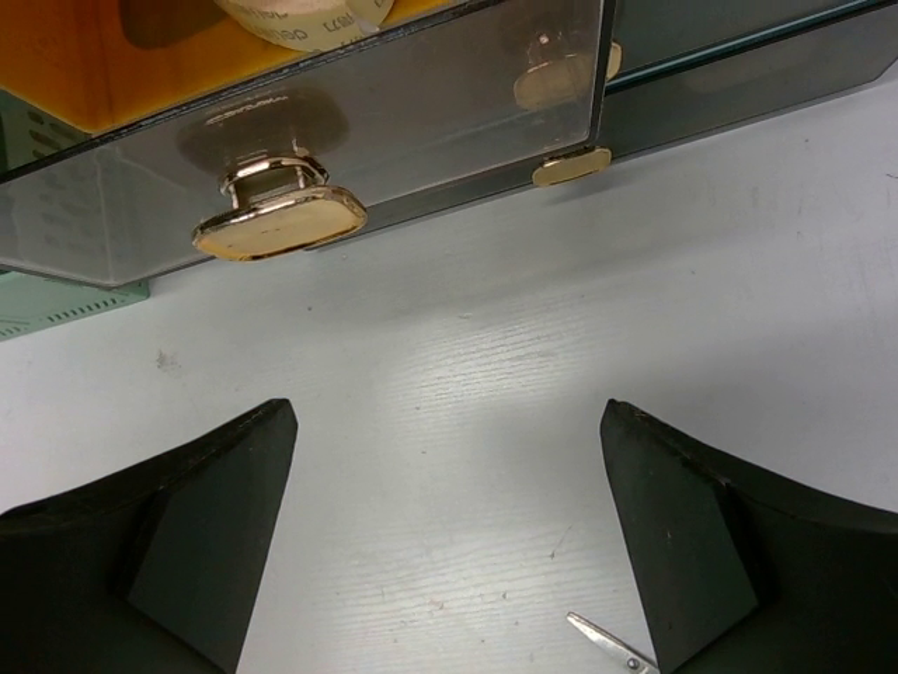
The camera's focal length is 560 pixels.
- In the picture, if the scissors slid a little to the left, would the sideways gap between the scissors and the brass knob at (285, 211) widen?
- no
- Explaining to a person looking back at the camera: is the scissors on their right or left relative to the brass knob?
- left
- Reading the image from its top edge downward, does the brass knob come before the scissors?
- yes
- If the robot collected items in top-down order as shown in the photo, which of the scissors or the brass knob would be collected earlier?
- the brass knob
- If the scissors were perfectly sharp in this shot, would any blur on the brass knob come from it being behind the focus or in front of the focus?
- in front of the focus
